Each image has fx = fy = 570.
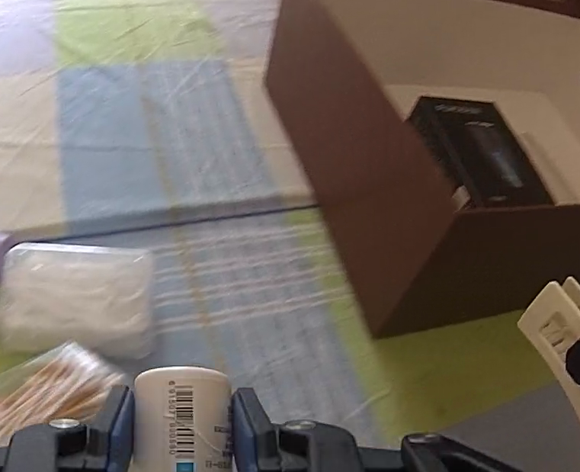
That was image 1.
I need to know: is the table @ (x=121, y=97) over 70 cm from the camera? no
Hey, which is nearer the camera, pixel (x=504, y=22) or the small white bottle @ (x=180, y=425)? small white bottle @ (x=180, y=425)
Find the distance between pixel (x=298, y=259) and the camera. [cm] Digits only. 37
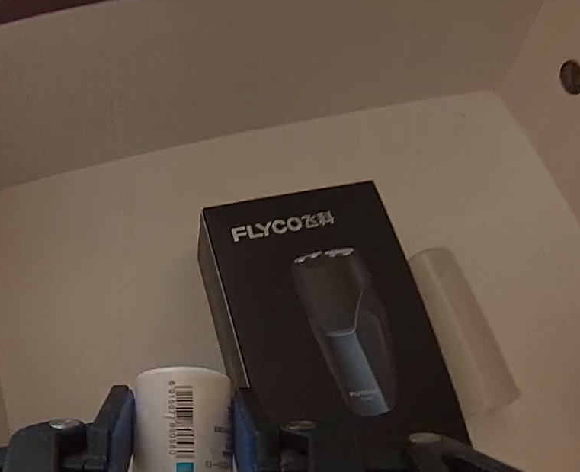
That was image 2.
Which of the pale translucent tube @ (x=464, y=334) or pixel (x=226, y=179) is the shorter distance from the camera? pale translucent tube @ (x=464, y=334)
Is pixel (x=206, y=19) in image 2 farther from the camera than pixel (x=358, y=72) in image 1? no
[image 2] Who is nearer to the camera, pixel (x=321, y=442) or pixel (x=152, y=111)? pixel (x=321, y=442)
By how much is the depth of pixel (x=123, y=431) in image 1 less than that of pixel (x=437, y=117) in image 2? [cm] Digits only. 23
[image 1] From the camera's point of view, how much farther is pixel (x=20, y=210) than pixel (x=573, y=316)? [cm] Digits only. 11
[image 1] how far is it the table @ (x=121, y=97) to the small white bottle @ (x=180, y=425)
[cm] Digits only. 35
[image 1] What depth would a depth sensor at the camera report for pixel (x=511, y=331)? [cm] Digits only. 37
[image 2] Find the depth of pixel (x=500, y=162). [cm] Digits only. 34
